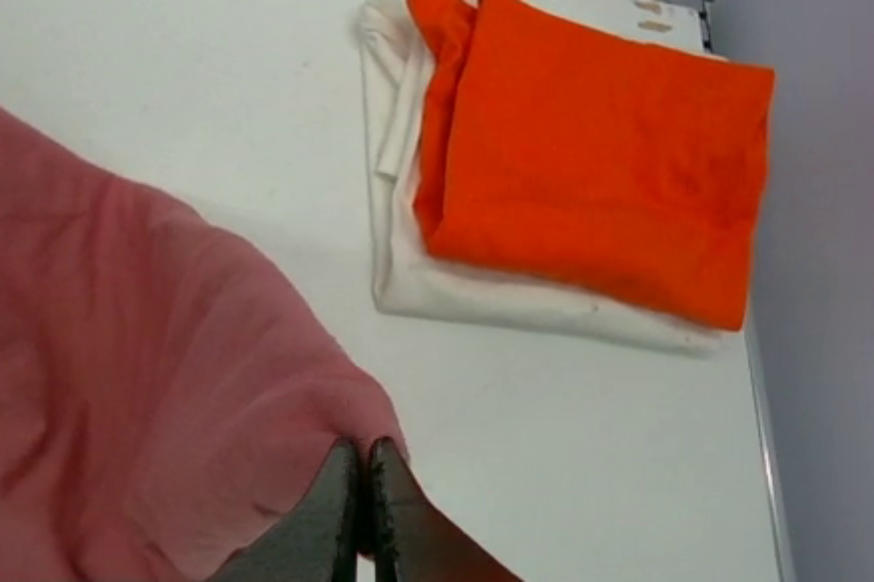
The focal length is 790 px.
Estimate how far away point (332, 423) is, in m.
0.173
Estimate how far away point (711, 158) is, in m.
0.526
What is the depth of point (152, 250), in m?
0.437
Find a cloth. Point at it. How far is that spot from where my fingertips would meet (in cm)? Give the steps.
Where the fingertips would meet: pixel (367, 441), depth ≈ 14.9 cm
Cloth: pixel (595, 160), depth ≈ 51.5 cm
Ahead = object depth − fingertip depth = 51.5 − 14.9 = 36.6 cm
Right of the fingertips ≈ 14.6 cm
Down from the fingertips ≈ -14.1 cm
Straight-line distance = √(ahead² + right² + down²) = √(36.6² + 14.6² + (-14.1)²) = 41.9 cm
